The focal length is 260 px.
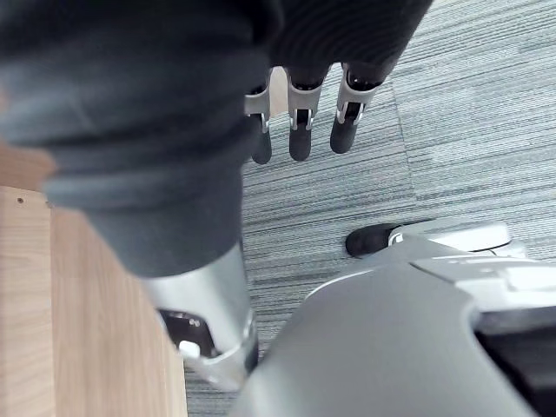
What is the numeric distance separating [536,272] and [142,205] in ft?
0.344

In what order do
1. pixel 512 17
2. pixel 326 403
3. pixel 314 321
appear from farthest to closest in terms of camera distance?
pixel 512 17, pixel 314 321, pixel 326 403

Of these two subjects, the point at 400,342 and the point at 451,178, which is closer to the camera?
the point at 400,342

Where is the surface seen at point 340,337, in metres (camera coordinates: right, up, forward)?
(0.022, -0.037, 0.081)

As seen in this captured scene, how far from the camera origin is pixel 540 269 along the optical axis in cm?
7.4

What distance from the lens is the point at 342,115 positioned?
155mm

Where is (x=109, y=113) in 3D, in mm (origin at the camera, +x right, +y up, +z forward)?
(-28, 19, 47)

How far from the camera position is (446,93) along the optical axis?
0.536m

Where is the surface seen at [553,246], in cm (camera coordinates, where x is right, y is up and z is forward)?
(50.9, -5.0, 46.2)

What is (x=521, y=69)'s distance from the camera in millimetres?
497

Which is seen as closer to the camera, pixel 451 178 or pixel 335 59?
pixel 335 59

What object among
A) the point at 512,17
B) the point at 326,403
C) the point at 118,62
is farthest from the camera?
the point at 512,17

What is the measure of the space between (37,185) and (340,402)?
87.7 centimetres

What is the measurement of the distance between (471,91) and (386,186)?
0.245m

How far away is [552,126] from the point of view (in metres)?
0.476

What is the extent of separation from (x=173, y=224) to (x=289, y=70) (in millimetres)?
96

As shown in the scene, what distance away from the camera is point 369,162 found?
0.571 metres

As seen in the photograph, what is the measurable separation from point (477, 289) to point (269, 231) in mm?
557

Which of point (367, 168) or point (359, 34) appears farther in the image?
point (367, 168)

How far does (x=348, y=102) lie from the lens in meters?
0.142

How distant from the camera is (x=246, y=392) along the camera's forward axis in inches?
2.90

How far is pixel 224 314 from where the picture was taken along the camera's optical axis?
71 millimetres

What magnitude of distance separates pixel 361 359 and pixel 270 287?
0.554 metres
